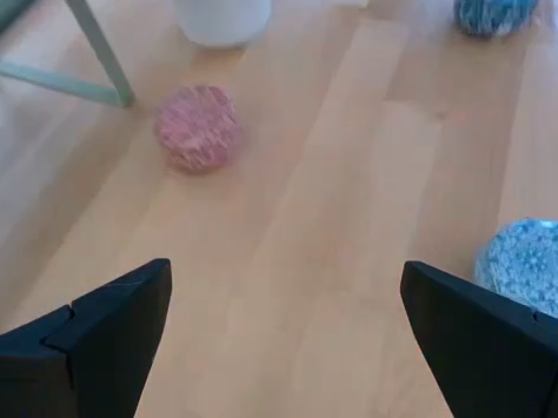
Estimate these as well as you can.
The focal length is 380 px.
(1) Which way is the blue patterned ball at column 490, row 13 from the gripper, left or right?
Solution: right
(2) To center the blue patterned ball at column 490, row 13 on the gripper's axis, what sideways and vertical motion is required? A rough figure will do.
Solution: right by 19 cm / up by 10 cm
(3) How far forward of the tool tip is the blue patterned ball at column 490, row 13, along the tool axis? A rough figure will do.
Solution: 25 cm
